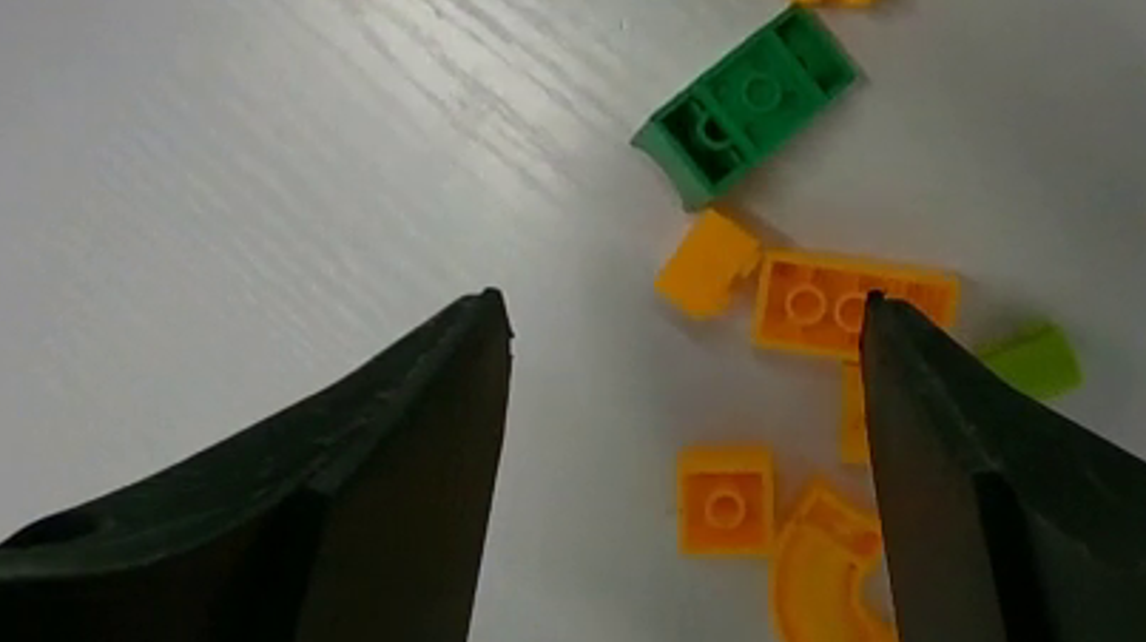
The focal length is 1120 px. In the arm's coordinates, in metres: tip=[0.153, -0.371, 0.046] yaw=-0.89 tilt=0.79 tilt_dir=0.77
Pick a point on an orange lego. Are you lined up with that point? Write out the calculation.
Orange lego: pixel (814, 296)
Spot straight below the gripper: (708, 290)
Offset right in the picture ~ 0.018 m
Offset up in the picture ~ -0.002 m
Picture right, in the arm's axes = (cos(yaw), sin(yaw)) = (cos(-0.89), sin(-0.89)) = (0.629, -0.777)
Picture up, in the arm's axes = (-sin(yaw), cos(yaw)) = (0.777, 0.629)
Move = offset right * picture right + offset up * picture up = 0.018 * (0.629, -0.777) + (-0.002) * (0.777, 0.629) = (0.010, -0.015) m
New position = tip + move = (0.153, -0.371) + (0.010, -0.015) = (0.163, -0.386) m
Distance to move = sqrt(0.010**2 + (-0.015)**2) = 0.018 m
Lined up (within 0.02 m)? 0.018 < 0.02, so yes
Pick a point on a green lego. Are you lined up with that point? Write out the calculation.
Green lego: pixel (789, 69)
Spot straight below the gripper: (708, 290)
Offset right in the picture ~ 0.014 m
Offset up in the picture ~ 0.035 m
Picture right, in the arm's axes = (cos(yaw), sin(yaw)) = (cos(-0.89), sin(-0.89)) = (0.629, -0.777)
Picture up, in the arm's axes = (-sin(yaw), cos(yaw)) = (0.777, 0.629)
Move = offset right * picture right + offset up * picture up = 0.014 * (0.629, -0.777) + 0.035 * (0.777, 0.629) = (0.036, 0.011) m
New position = tip + move = (0.153, -0.371) + (0.036, 0.011) = (0.189, -0.360) m
Distance to move = sqrt(0.036**2 + 0.011**2) = 0.038 m
Lined up (within 0.02 m)? 0.038 >= 0.02, so no
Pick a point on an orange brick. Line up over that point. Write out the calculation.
Orange brick: pixel (726, 481)
Spot straight below the gripper: (708, 290)
Offset right in the picture ~ 0.003 m
Offset up in the picture ~ -0.033 m
Picture right, in the arm's axes = (cos(yaw), sin(yaw)) = (cos(-0.89), sin(-0.89)) = (0.629, -0.777)
Picture up, in the arm's axes = (-sin(yaw), cos(yaw)) = (0.777, 0.629)
Move = offset right * picture right + offset up * picture up = 0.003 * (0.629, -0.777) + (-0.033) * (0.777, 0.629) = (-0.024, -0.023) m
New position = tip + move = (0.153, -0.371) + (-0.024, -0.023) = (0.129, -0.394) m
Distance to move = sqrt((-0.024)**2 + (-0.023)**2) = 0.033 m
Already lined up (within 0.02 m)? 0.033 >= 0.02, so no
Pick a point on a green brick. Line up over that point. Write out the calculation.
Green brick: pixel (1036, 359)
Spot straight below the gripper: (708, 290)
Offset right in the picture ~ 0.054 m
Offset up in the picture ~ -0.013 m
Picture right, in the arm's axes = (cos(yaw), sin(yaw)) = (cos(-0.89), sin(-0.89)) = (0.629, -0.777)
Picture up, in the arm's axes = (-sin(yaw), cos(yaw)) = (0.777, 0.629)
Move = offset right * picture right + offset up * picture up = 0.054 * (0.629, -0.777) + (-0.013) * (0.777, 0.629) = (0.024, -0.050) m
New position = tip + move = (0.153, -0.371) + (0.024, -0.050) = (0.177, -0.421) m
Distance to move = sqrt(0.024**2 + (-0.050)**2) = 0.055 m
Already lined up (within 0.02 m)? 0.055 >= 0.02, so no
